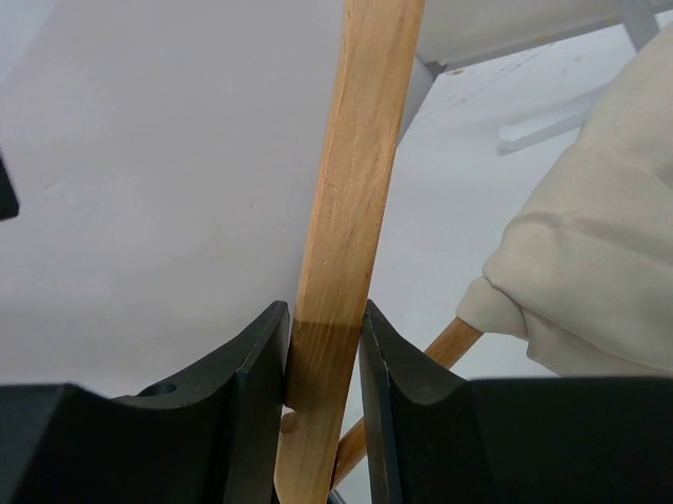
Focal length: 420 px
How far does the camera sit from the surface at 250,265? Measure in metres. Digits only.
0.779
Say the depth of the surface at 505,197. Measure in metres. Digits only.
0.532
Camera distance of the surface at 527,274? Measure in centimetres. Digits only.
16.5
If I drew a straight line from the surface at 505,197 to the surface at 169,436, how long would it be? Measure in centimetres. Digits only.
54.6
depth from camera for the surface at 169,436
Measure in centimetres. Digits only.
4.8
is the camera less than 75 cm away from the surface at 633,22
yes
